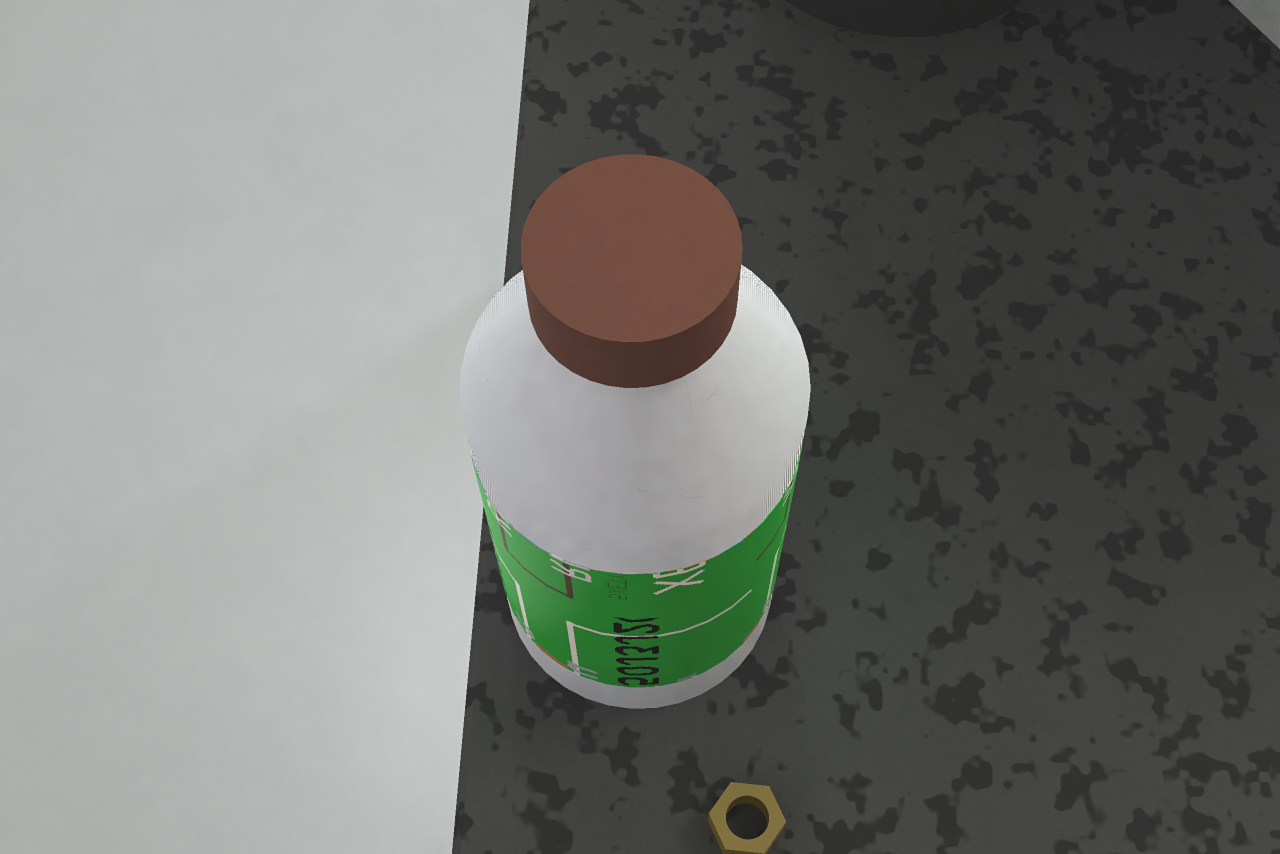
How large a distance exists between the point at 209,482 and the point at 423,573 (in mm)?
190

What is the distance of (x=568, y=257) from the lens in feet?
0.687

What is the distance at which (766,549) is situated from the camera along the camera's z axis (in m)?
0.265

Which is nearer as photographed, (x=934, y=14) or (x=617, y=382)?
(x=617, y=382)

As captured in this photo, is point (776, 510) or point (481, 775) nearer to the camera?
point (776, 510)

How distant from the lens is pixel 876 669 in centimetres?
31.7

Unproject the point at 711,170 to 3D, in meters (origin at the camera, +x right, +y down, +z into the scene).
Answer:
(0.017, -0.061, 0.371)

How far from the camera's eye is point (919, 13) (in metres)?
0.380

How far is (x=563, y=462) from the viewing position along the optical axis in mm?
228

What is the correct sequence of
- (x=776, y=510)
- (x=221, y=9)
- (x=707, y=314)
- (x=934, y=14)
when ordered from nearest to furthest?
(x=707, y=314)
(x=776, y=510)
(x=934, y=14)
(x=221, y=9)

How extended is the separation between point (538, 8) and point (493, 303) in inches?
6.66

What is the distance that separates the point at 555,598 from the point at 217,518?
1.000 m

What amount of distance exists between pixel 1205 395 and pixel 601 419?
179mm

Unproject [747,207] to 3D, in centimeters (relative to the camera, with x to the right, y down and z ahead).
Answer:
(2.5, -5.2, 36.6)

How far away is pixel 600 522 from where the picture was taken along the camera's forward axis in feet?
0.760

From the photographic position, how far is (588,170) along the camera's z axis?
216 mm

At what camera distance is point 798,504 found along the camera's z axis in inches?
13.11

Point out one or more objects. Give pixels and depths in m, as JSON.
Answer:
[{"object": "nut", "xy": [756, 799], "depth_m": 0.300}]
